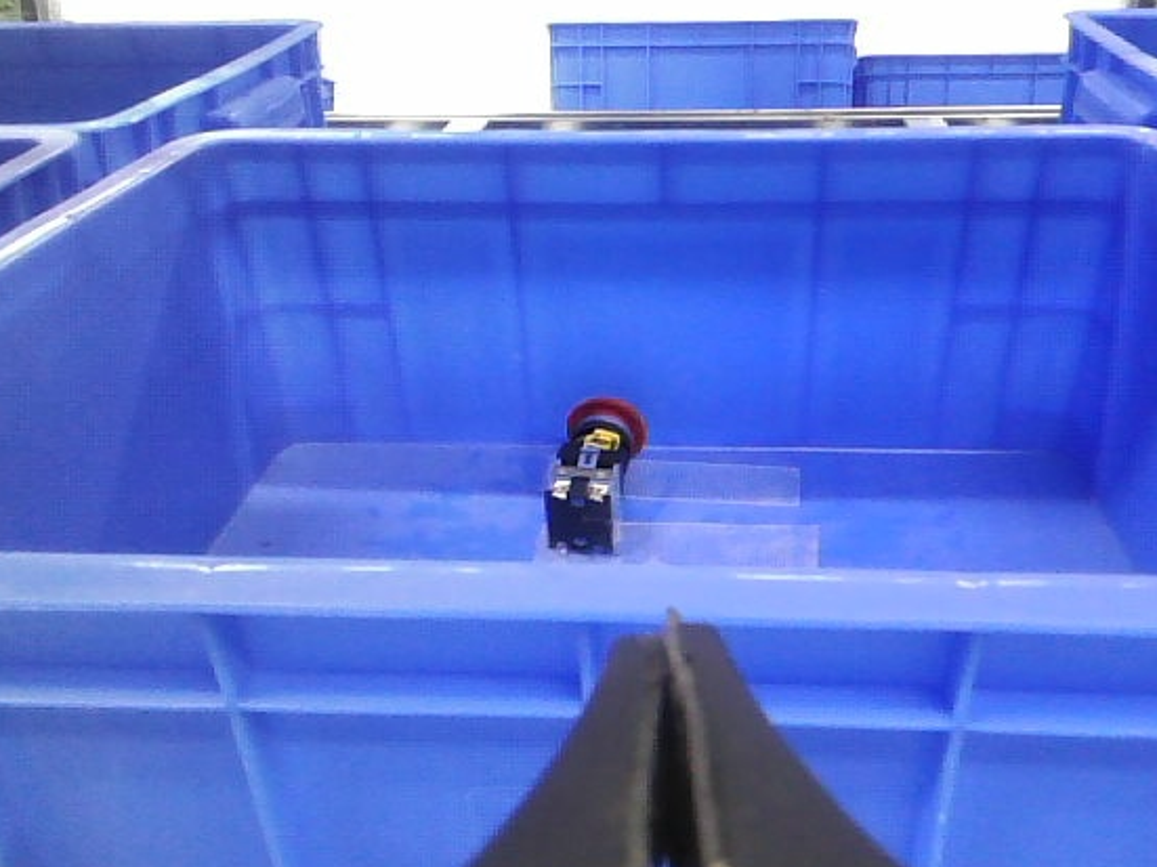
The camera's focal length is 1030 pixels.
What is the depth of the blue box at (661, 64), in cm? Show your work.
Actual span ≈ 41.7 cm
Edges: (553, 66), (853, 63)
Span in the image = sqrt((853 - 553)^2 + (66 - 63)^2) = 300 px
Distance from the camera = focal length * actual span / span in the image = 1030 * 41.7 / 300 = 143.2 cm
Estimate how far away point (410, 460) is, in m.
0.522
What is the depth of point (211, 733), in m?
0.206
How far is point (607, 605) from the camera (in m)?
0.181
